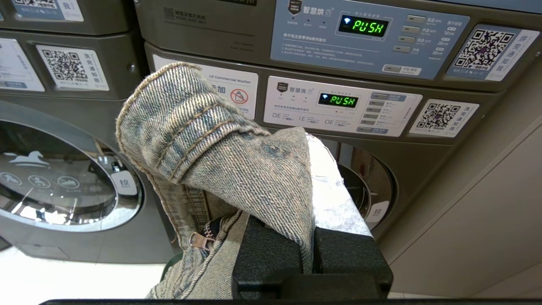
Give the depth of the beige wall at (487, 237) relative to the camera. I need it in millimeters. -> 858 mm
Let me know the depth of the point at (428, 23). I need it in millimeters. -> 408 mm
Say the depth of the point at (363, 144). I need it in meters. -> 0.59 m
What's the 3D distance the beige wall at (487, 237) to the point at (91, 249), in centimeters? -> 137 cm
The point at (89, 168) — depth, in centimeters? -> 73 cm
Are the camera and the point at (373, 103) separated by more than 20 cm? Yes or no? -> yes
